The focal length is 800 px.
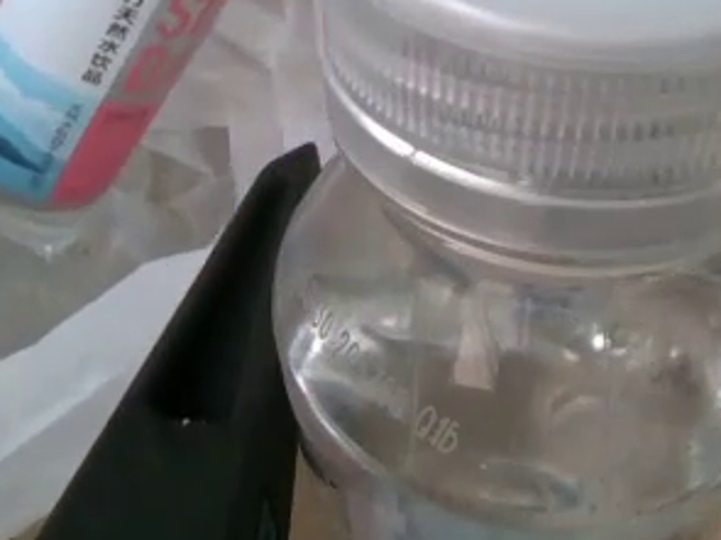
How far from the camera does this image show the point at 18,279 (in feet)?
0.91

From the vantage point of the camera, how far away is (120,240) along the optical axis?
31.4 cm

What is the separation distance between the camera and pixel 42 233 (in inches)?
10.91

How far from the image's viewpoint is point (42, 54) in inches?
8.53

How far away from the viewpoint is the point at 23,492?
0.18 meters

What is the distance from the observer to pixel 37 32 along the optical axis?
21.3 centimetres

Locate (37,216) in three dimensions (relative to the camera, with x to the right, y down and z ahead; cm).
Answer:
(-10.2, -1.8, 26.6)

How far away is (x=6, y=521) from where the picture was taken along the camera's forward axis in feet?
0.67

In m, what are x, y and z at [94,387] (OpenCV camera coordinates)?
(-0.059, 0.026, 0.188)

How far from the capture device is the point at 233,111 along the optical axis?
0.32 metres

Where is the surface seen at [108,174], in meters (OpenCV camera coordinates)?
(-0.081, -0.031, 0.266)

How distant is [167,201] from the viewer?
12.84 inches
